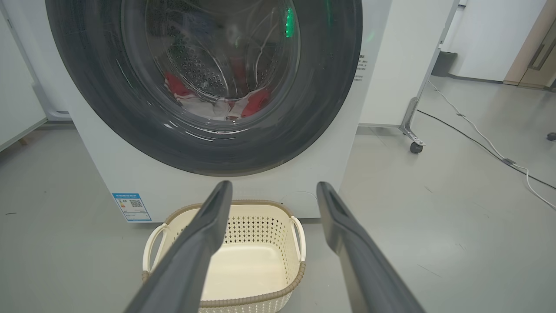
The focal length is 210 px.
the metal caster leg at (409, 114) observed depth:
102 centimetres
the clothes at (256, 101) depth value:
42 centimetres
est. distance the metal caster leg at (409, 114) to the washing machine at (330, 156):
79 centimetres
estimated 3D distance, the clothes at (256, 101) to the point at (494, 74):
323 centimetres
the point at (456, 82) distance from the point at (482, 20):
65 centimetres
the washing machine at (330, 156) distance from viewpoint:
46 centimetres
